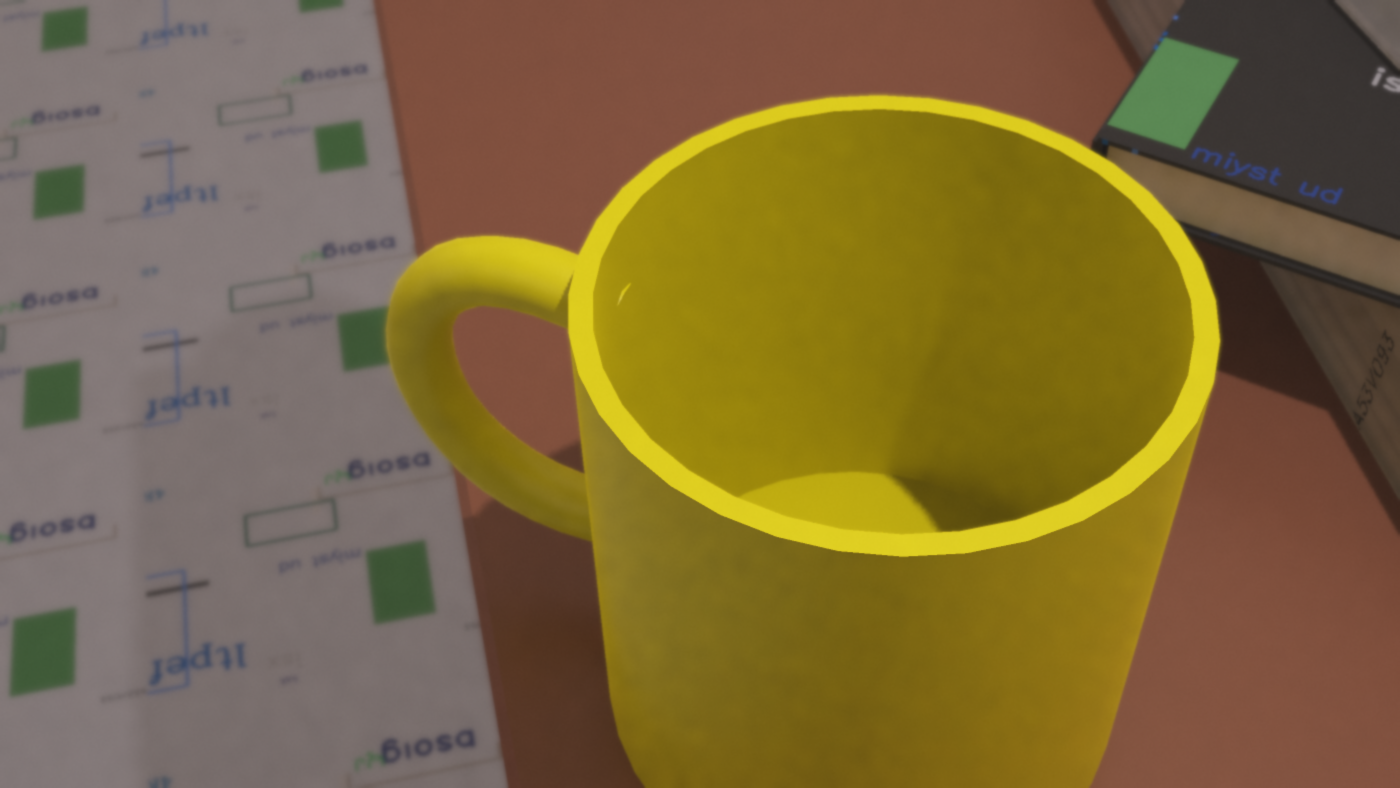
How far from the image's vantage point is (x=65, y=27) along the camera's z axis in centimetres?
185.8

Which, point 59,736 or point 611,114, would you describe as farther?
point 59,736

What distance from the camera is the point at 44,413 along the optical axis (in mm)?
1481

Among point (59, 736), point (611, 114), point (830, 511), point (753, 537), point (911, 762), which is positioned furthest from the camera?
point (59, 736)

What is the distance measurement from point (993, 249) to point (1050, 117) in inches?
4.91

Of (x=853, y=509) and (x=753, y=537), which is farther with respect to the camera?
(x=853, y=509)

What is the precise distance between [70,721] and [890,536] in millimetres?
1213

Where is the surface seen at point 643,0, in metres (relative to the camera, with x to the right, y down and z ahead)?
(-0.013, -0.091, 0.395)

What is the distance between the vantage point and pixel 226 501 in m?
1.41

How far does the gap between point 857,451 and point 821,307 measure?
0.04 meters

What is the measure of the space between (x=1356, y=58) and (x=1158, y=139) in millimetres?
44

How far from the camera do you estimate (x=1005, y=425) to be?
0.27 metres

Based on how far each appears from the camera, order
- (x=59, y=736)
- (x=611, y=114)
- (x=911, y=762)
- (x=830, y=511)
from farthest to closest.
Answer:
(x=59, y=736), (x=611, y=114), (x=830, y=511), (x=911, y=762)

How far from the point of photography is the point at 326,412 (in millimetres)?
1475

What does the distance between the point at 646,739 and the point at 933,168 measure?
9.1 centimetres

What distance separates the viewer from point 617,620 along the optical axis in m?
0.23

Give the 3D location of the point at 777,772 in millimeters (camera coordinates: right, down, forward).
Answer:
(10, 50, 225)

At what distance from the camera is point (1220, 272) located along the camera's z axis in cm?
33.1

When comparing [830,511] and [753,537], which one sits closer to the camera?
[753,537]

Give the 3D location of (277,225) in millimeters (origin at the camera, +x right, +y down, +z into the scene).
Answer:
(-402, -160, 1636)

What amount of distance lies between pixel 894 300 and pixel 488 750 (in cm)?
104.0

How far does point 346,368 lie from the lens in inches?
59.41

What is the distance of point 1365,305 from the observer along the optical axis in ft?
0.97
